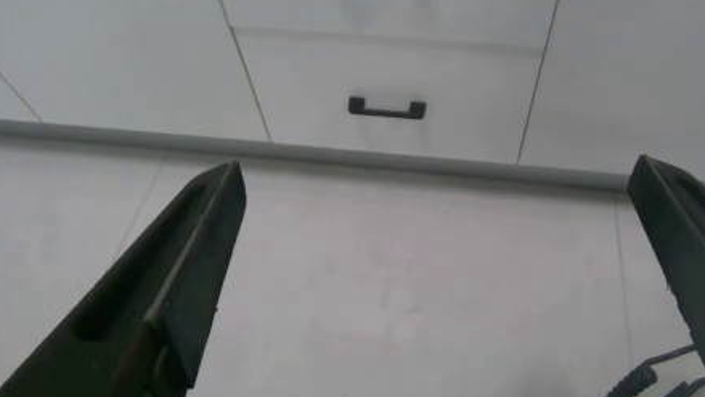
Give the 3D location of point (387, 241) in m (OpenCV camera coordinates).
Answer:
(0.055, 0.067, 0.811)

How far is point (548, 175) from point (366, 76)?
13.35 inches

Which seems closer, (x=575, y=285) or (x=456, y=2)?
(x=456, y=2)

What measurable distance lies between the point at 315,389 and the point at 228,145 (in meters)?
0.416

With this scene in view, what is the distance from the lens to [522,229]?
0.800 meters

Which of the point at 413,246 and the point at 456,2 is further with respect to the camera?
the point at 413,246

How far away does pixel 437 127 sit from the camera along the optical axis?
714mm

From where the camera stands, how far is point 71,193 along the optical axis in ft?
2.993

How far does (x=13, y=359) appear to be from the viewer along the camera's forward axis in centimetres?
76.7

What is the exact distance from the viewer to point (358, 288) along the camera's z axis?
2.545ft

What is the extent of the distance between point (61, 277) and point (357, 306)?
45.0 centimetres

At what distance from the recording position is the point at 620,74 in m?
0.578

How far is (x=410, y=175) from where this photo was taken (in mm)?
871

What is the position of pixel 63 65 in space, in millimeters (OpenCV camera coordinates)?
(-401, -186, 765)

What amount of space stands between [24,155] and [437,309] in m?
0.763

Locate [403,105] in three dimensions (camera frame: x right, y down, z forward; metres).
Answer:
(0.068, -0.124, 0.692)

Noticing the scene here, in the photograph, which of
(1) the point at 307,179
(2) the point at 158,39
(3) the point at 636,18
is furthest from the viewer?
(1) the point at 307,179

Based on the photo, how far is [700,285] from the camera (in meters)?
0.094

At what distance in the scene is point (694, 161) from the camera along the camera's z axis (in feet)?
2.178

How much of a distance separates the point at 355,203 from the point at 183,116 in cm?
29.1

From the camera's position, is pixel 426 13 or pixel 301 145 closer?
pixel 426 13

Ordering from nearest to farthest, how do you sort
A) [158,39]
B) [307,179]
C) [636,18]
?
[636,18] < [158,39] < [307,179]

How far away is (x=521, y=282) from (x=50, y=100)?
0.764 m
